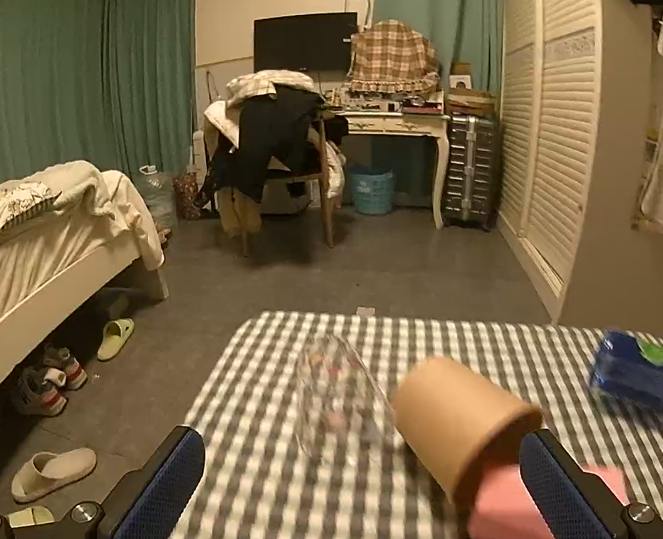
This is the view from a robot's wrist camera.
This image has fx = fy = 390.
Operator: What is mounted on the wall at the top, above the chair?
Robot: It is a black flat-screen TV or monitor.
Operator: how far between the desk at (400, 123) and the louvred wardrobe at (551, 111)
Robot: Roughly 3.0 ft.
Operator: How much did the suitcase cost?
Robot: Can't tell from a photo
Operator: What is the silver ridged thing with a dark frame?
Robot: A suitcase
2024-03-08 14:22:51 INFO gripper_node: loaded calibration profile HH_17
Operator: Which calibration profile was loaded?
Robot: HH_17
